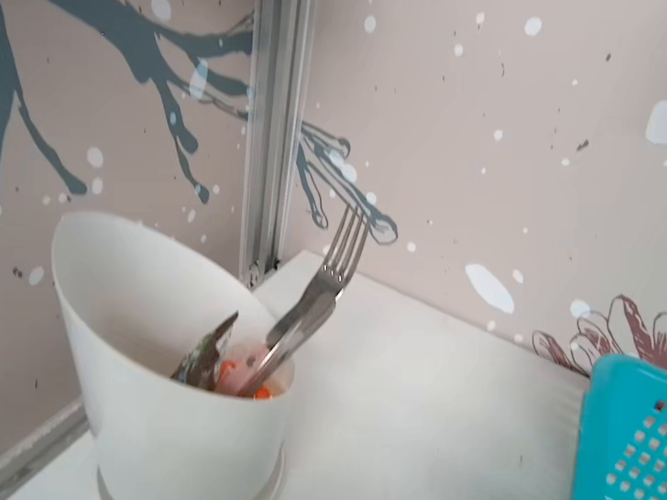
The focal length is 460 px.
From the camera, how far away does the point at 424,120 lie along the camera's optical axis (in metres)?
0.470

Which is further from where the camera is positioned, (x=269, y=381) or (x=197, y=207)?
(x=197, y=207)

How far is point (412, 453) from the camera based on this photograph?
358mm

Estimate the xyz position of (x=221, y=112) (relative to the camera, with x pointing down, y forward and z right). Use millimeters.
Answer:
(-121, 465, -106)

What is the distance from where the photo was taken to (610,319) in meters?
0.455

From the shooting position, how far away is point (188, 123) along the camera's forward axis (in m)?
0.432

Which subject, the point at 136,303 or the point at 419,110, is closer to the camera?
the point at 136,303

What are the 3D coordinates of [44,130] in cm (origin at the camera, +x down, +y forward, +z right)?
(-7.0, 31.7, -18.6)

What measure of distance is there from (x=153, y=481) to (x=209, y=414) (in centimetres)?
6.5

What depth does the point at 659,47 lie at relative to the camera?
0.376m

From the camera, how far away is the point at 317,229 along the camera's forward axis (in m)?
0.565

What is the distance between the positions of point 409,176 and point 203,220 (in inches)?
8.57

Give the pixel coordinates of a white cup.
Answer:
(182, 411)

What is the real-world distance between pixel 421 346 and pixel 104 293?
1.031 ft

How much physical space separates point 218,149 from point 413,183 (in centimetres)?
20.1

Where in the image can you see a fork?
[341,253]

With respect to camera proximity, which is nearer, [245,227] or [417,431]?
[417,431]

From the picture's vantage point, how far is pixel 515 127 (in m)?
0.437

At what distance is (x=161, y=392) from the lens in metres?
0.197
